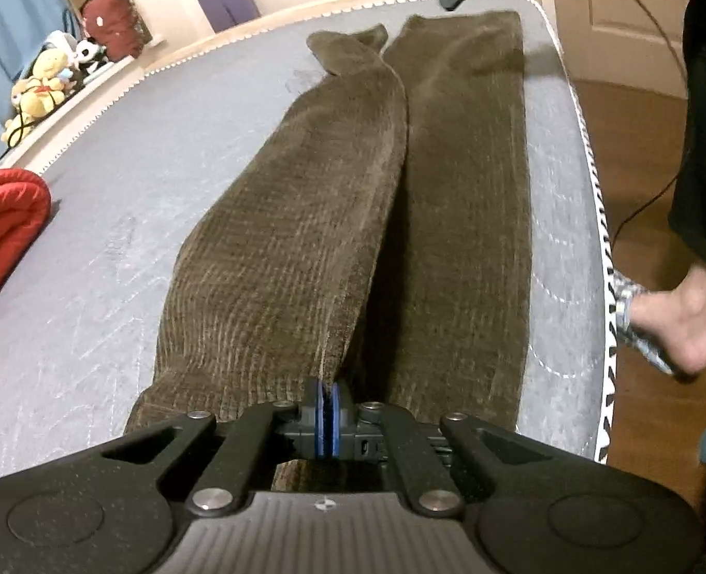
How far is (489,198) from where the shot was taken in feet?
0.99

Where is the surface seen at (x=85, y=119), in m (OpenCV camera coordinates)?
(-0.986, -0.642, 1.086)

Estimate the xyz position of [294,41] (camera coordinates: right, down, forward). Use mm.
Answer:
(-137, -633, 837)

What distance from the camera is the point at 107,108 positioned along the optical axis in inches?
45.27

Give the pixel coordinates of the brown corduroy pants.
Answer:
(319, 238)

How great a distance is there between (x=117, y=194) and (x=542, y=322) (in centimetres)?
67.0

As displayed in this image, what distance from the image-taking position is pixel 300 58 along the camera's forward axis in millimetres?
717

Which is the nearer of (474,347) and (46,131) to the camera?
(474,347)

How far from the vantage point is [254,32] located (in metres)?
1.05

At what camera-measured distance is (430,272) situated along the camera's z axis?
0.890 ft

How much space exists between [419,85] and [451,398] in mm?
398

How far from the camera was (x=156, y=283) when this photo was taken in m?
0.37

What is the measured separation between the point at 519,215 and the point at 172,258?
1.148 ft

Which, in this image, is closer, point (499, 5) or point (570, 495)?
point (570, 495)

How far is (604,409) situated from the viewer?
0.615ft

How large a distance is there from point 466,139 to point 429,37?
34.9 centimetres

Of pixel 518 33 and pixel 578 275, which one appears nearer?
pixel 578 275

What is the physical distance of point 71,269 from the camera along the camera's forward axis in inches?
18.49
